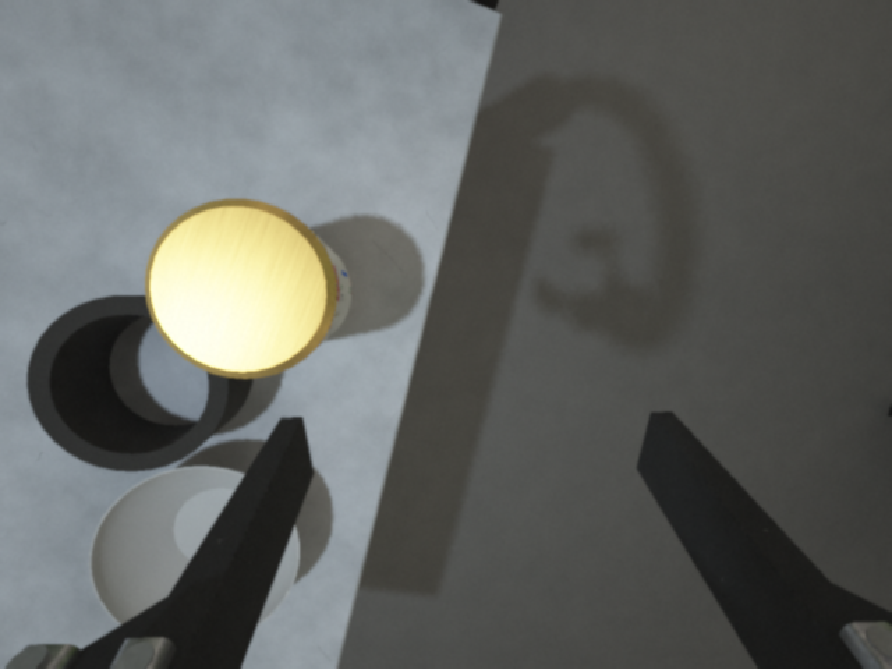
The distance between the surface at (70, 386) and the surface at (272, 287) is 157mm.
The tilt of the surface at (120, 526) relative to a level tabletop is 52 degrees.
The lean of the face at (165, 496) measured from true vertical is 48 degrees.
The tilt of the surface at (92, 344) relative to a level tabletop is 90 degrees.
